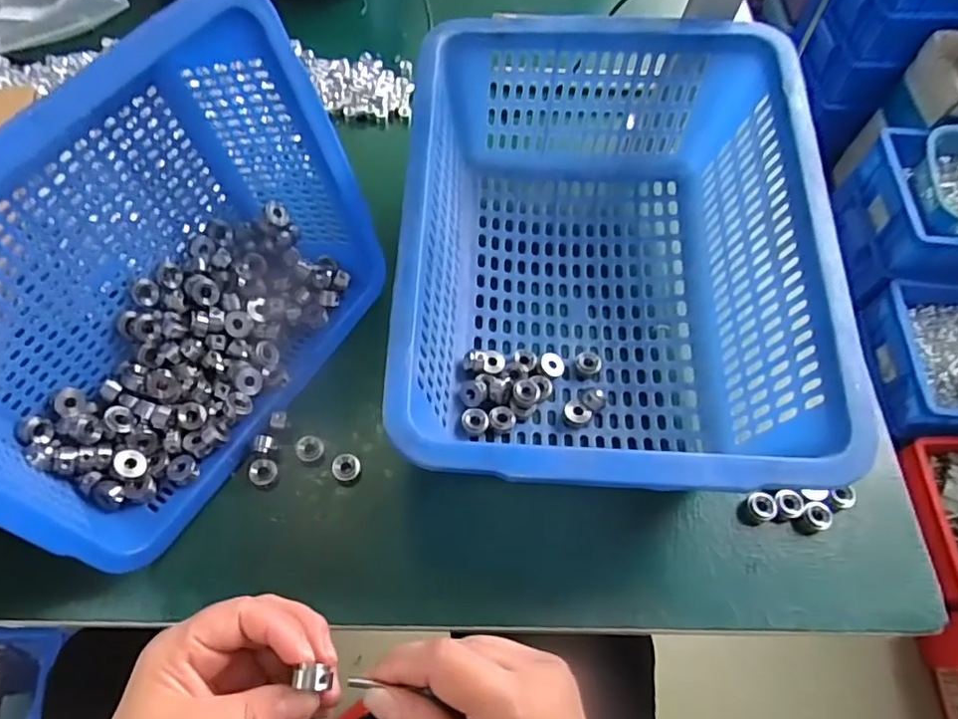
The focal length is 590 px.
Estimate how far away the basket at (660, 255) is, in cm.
42.5
